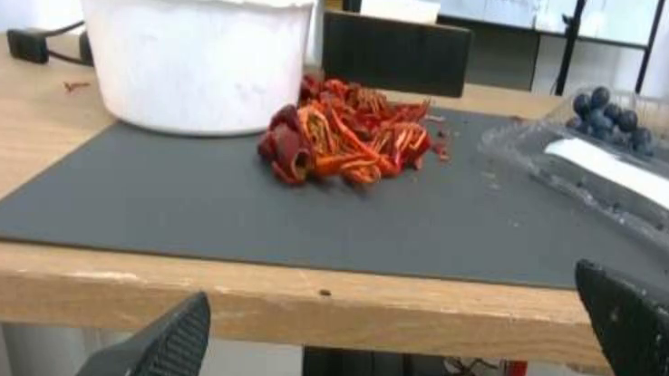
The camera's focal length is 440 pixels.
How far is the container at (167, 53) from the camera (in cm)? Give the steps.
Physical size ≈ 18.2 cm
Edge pixels: (91, 47), (302, 64)
Apparent size = sqrt((302 - 91)^2 + (64 - 47)^2) = 212 px
Distance from the camera = focal length * physical size / apparent size = 440 * 18.2 / 212 = 37.8 cm
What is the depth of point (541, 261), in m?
0.273
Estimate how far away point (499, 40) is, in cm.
271.7
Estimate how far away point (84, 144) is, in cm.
34.5
